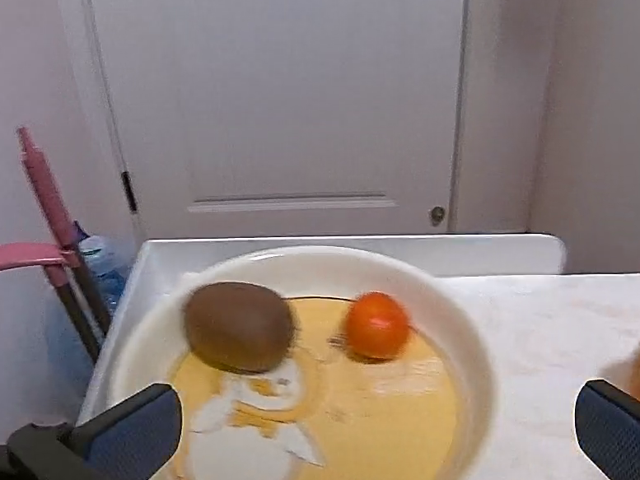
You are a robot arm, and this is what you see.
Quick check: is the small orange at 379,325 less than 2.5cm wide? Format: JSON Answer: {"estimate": false}
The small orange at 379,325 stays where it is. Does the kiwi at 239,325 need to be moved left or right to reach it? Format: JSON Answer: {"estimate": "right"}
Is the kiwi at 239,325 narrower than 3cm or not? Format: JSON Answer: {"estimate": false}
